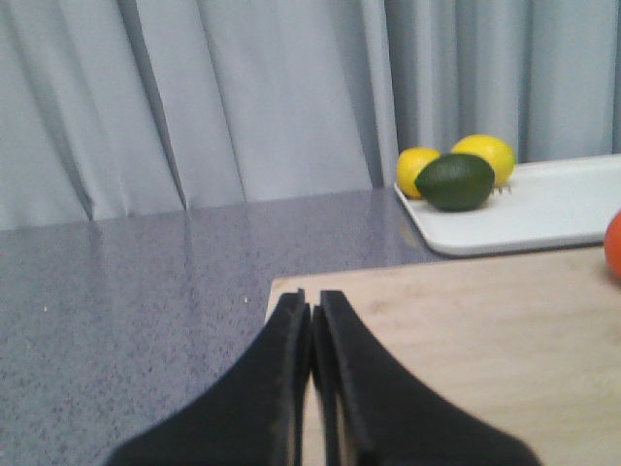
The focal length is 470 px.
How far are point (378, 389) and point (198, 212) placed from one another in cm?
64.4

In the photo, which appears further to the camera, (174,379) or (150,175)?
(150,175)

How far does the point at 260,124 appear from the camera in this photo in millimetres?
674

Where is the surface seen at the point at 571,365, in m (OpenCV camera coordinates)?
(0.138, 0.082, 0.256)

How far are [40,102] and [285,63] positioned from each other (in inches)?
13.15

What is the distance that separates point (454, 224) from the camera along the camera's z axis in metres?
0.51

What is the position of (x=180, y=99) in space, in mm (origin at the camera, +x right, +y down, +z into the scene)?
(-176, -151, 645)

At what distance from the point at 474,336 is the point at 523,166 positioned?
45.7cm

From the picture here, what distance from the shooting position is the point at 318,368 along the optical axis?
4.13 inches

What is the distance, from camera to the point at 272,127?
675mm

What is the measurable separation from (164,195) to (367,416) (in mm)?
666

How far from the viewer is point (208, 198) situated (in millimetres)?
696

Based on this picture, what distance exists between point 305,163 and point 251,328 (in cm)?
37.0

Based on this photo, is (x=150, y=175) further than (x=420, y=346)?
Yes

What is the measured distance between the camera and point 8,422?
287 mm

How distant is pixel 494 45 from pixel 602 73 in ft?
0.51

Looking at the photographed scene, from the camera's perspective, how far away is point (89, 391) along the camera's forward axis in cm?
30.8

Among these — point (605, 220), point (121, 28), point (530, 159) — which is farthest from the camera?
point (530, 159)

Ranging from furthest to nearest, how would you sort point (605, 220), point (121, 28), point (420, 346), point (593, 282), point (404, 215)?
point (121, 28) → point (404, 215) → point (605, 220) → point (593, 282) → point (420, 346)

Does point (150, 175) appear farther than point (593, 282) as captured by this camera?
Yes

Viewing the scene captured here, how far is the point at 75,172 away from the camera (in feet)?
2.26

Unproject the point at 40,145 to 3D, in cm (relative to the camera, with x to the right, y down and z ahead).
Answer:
(-37.4, -9.1, 66.1)

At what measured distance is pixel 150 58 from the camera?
62.7cm
